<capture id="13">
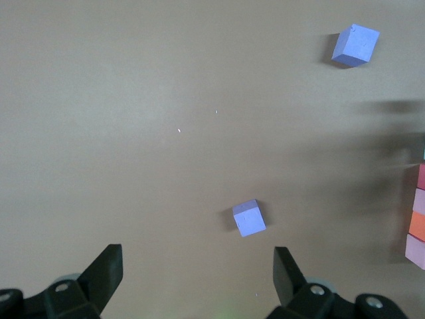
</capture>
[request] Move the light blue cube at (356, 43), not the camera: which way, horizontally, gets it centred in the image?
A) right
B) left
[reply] B) left
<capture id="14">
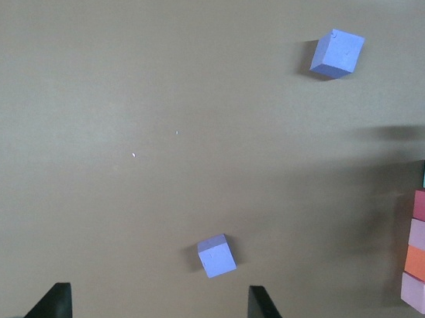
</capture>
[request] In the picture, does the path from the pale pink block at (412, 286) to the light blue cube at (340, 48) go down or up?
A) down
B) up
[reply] B) up
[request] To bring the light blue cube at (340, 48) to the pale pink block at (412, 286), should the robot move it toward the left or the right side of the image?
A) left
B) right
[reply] B) right
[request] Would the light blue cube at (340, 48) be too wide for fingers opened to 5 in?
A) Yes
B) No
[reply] B) No
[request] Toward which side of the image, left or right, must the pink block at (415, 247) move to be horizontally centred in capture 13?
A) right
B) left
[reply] B) left
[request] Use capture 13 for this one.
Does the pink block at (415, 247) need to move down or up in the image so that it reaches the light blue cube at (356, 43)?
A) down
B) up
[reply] B) up
